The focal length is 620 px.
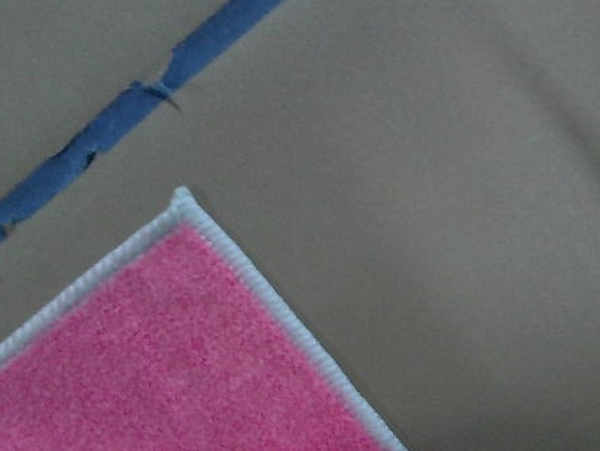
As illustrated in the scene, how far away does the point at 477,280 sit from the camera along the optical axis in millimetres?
184

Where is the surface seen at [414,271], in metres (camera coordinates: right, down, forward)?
(0.035, 0.014, 0.186)

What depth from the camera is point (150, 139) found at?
7.51 inches

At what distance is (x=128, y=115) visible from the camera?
19.1cm

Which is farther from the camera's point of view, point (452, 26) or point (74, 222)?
point (74, 222)

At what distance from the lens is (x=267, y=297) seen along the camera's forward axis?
0.189 m

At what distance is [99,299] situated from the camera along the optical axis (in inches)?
7.70

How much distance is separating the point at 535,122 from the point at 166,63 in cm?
11.0

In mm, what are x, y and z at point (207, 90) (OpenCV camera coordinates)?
(-27, -40, 187)

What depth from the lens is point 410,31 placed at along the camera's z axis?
17.8cm

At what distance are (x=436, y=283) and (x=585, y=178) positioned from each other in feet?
0.173

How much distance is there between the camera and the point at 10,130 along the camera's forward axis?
0.643ft

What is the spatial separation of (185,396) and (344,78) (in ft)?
0.360

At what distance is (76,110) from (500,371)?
152mm

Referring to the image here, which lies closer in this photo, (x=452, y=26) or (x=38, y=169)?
(x=452, y=26)

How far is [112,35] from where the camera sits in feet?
0.617

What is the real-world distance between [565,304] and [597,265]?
0.048 feet

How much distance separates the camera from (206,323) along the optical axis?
191 mm

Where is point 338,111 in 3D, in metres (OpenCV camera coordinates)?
(0.012, -0.034, 0.183)

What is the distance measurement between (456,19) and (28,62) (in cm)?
12.8
